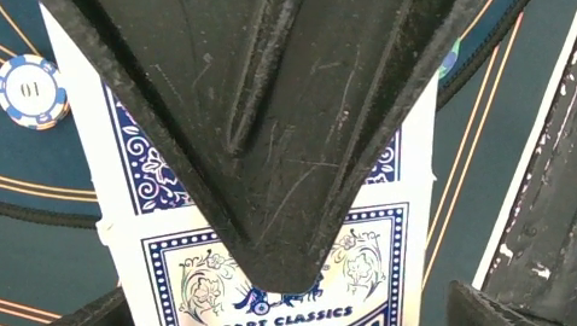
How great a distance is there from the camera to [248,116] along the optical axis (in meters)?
0.08

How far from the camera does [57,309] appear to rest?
0.36 meters

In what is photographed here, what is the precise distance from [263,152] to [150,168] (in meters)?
0.02

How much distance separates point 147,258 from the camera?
104 mm

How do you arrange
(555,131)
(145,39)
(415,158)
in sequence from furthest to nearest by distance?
(555,131), (415,158), (145,39)

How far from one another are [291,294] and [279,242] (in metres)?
0.02

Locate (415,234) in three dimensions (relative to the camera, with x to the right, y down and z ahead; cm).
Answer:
(2.7, 1.5, 10.6)

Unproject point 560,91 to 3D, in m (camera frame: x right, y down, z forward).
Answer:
(0.173, -0.046, 0.322)

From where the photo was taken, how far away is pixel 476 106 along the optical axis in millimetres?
325

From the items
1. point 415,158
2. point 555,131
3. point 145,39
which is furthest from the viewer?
point 555,131

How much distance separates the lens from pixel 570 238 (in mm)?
332

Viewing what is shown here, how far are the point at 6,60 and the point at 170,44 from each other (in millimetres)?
300

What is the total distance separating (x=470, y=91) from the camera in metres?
0.32

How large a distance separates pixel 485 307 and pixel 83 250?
0.30 metres

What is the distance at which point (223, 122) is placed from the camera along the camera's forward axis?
0.08 metres

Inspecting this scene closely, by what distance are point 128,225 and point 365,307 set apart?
52 millimetres

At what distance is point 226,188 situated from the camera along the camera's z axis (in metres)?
0.09

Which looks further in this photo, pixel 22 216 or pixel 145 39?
pixel 22 216

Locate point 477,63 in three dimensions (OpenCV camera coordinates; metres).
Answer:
(0.117, -0.062, 0.319)

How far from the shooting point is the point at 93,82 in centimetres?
9.2

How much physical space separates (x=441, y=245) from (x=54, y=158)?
0.839ft

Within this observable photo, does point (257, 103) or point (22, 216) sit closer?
point (257, 103)

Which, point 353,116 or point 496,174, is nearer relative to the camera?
point 353,116
